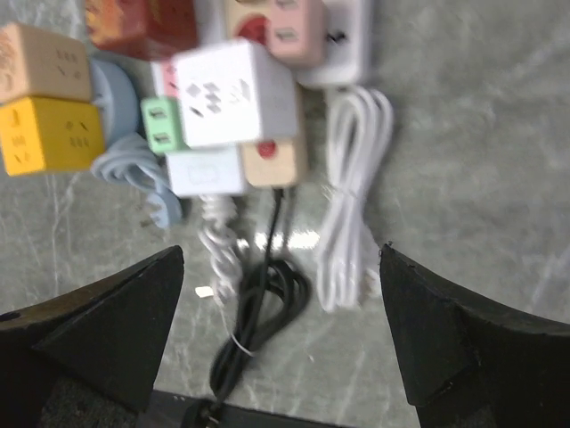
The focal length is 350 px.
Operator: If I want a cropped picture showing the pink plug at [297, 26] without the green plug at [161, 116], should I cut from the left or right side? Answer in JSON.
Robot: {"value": "left"}
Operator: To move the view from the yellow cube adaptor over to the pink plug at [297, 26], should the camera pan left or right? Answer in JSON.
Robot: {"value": "right"}
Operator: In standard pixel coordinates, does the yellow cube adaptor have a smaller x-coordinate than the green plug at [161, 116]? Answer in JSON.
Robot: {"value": "yes"}
